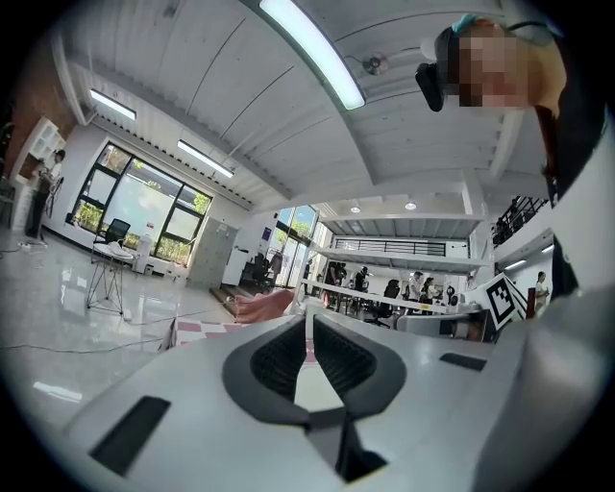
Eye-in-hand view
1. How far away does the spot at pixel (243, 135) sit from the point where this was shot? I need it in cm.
190.3 cm.
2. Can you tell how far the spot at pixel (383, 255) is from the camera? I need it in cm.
138.5 cm.
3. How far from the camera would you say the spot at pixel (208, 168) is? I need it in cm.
297.0 cm.
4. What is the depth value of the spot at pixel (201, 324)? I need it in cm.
44.2 cm.
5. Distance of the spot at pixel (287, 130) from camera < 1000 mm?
Nope.
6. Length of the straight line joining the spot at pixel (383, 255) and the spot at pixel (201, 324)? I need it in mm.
1530 mm.
